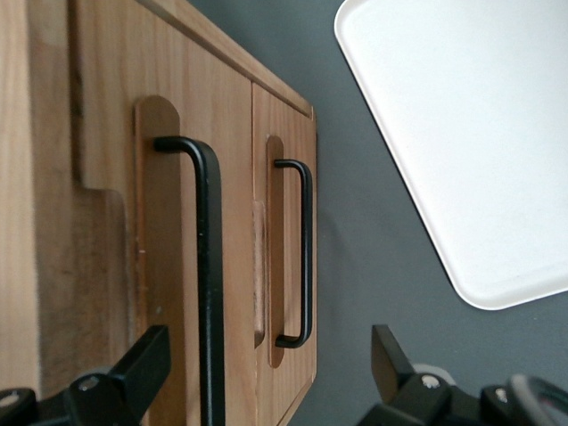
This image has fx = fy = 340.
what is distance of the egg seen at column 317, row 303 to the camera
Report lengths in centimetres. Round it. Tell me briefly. This image doesn't seem to have an egg in it.
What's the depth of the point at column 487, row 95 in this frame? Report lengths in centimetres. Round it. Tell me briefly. 35 centimeters.
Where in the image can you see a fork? This image doesn't seem to have a fork in it.
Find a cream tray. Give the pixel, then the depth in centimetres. column 463, row 133, 36 centimeters
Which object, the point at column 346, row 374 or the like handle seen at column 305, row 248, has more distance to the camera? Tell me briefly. The point at column 346, row 374 is the more distant one.
